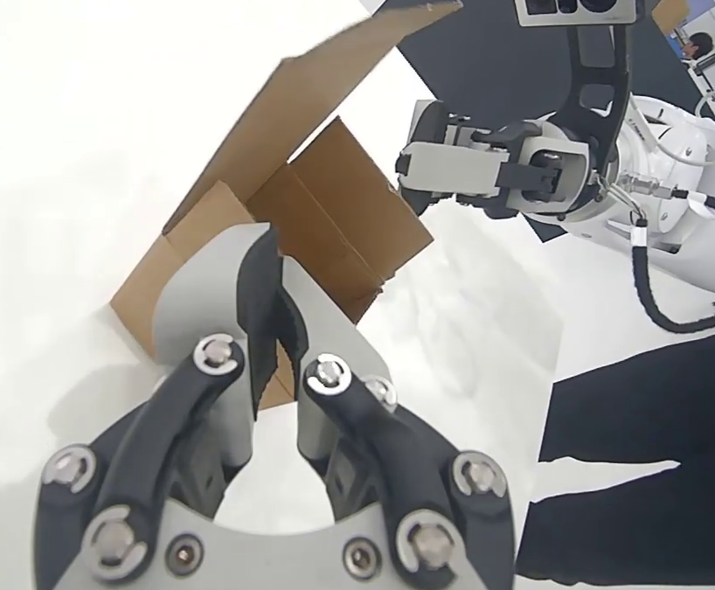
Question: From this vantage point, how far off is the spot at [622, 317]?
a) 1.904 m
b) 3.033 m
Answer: b

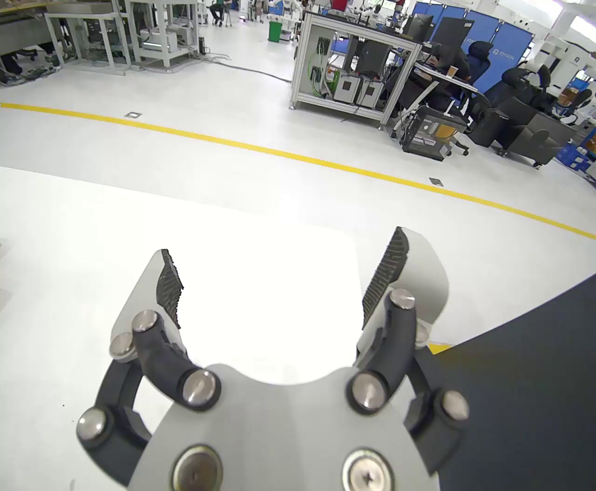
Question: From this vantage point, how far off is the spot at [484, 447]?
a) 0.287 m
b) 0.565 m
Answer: b

